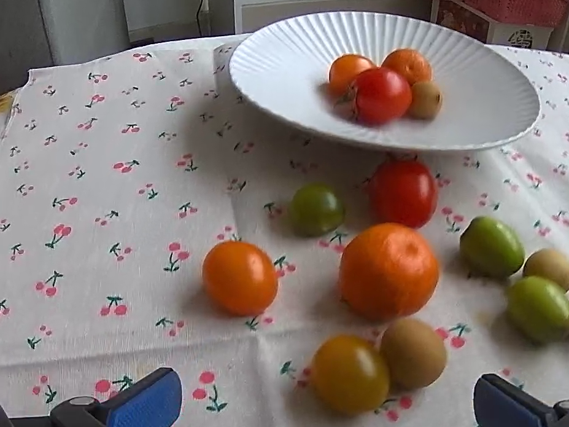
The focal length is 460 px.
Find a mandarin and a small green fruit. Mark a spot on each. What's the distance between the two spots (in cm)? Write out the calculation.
Mandarin: at (388, 269), depth ≈ 18.2 cm
Small green fruit: at (490, 247), depth ≈ 21.1 cm
Offset across the image ≈ 5.5 cm
Depth offset = 21.1 − 18.2 = 2.9 cm
Total distance = √(offset across the image² + depth offset²) = √(5.5² + 2.9²) = 6.2 cm
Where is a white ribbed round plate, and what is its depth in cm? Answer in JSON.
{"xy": [282, 64], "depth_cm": 30.1}
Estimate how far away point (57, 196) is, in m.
0.24
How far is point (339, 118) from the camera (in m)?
0.28
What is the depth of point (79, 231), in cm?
22.6
